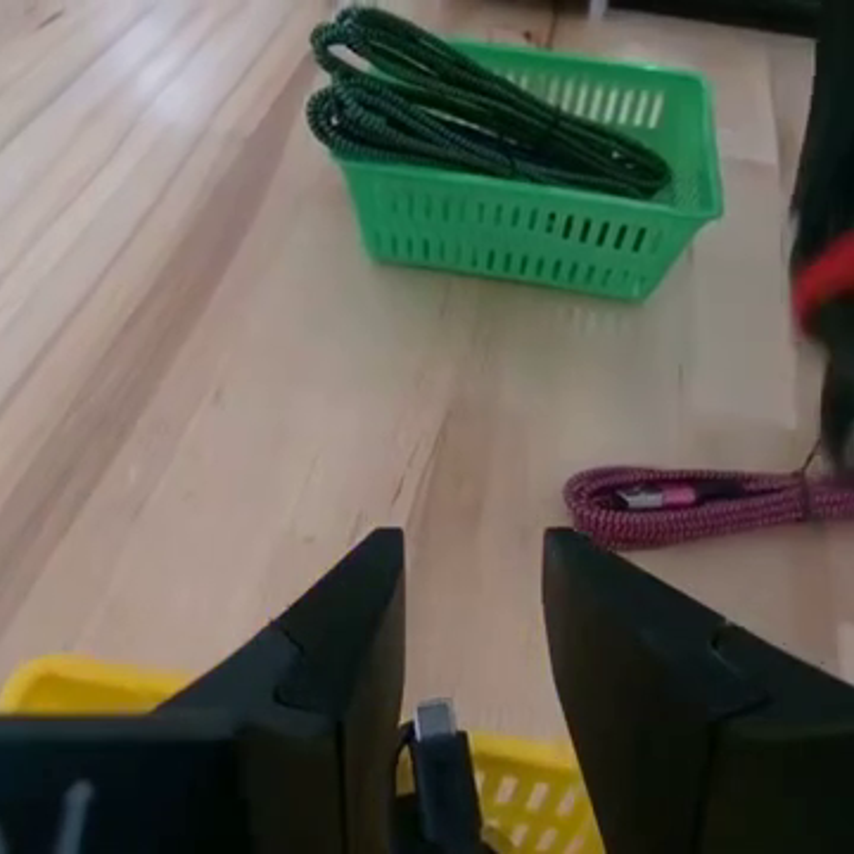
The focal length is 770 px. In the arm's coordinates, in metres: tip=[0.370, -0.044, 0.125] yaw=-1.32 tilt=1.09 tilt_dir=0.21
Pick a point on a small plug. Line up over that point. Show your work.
Small plug: pixel (440, 748)
Going straight down, the gripper lands at: (438, 738)
Gap right in the picture ≈ 0.000 m
Gap up in the picture ≈ -0.001 m
Picture right, in the arm's axes = (cos(yaw), sin(yaw)) = (cos(-1.32), sin(-1.32)) = (0.248, -0.969)
Picture up, in the arm's axes = (-sin(yaw), cos(yaw)) = (0.969, 0.248)
Move = gap right * picture right + gap up * picture up = 0.000 * (0.248, -0.969) + (-0.001) * (0.969, 0.248) = (-0.001, 0.000) m
New position = tip + move = (0.370, -0.044) + (-0.001, 0.000) = (0.369, -0.044) m
Length of the move = sqrt((-0.001)^2 + 0.000^2) = 0.001 m
Lined up before the move (within 0.02 m)? 0.001 < 0.02, so yes
